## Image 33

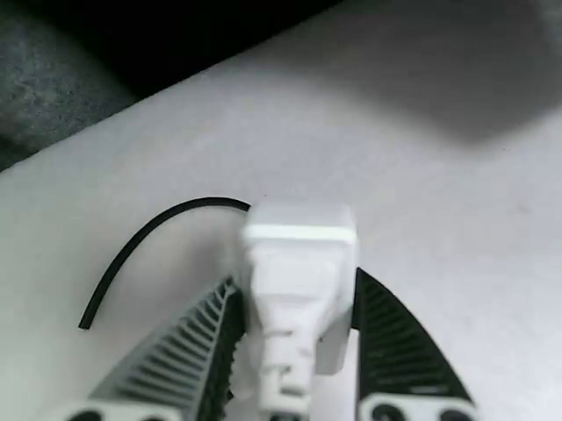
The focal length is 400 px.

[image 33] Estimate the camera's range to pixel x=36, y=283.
21 centimetres
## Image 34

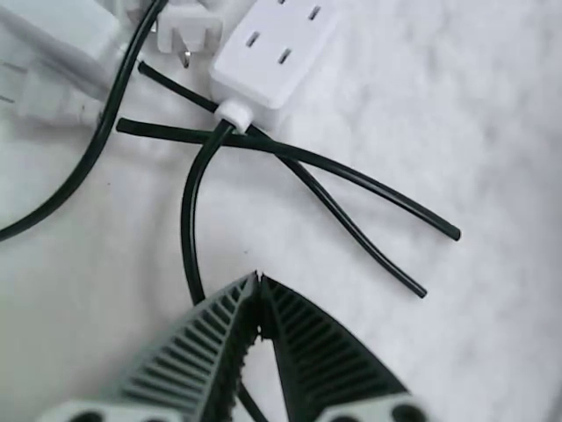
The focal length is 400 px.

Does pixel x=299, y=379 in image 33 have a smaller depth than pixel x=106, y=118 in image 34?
Yes
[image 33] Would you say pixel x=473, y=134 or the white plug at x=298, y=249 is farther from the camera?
Pixel x=473, y=134
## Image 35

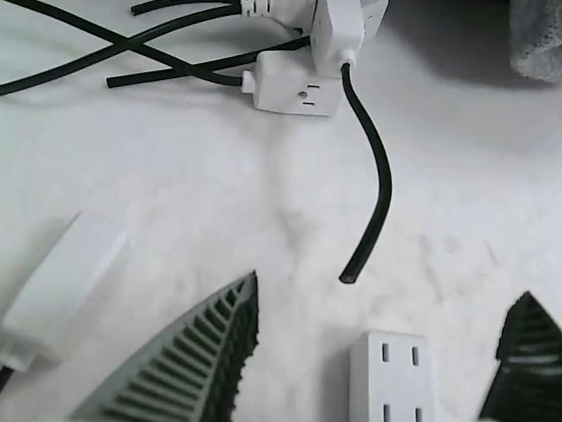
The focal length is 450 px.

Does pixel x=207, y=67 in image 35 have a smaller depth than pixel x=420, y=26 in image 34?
No
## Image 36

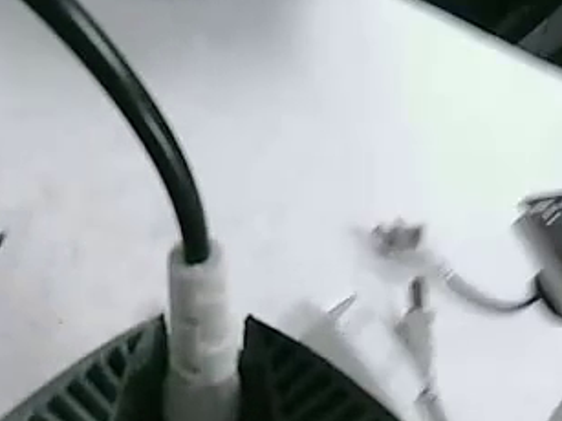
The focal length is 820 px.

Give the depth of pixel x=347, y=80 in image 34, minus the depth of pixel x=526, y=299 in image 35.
5 centimetres
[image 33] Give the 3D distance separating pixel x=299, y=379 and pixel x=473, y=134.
14 centimetres
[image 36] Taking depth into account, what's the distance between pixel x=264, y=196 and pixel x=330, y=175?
5 centimetres
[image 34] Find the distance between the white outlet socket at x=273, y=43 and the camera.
13 centimetres
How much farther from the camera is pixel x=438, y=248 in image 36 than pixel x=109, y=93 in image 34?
29 centimetres
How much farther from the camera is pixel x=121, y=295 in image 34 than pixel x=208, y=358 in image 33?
5 centimetres
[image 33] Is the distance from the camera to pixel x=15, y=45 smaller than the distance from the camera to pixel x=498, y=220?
No
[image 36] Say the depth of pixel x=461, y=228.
47 centimetres
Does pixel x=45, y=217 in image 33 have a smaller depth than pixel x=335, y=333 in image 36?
Yes
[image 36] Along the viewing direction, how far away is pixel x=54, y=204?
29 centimetres
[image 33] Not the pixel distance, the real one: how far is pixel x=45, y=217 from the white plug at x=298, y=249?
18 centimetres
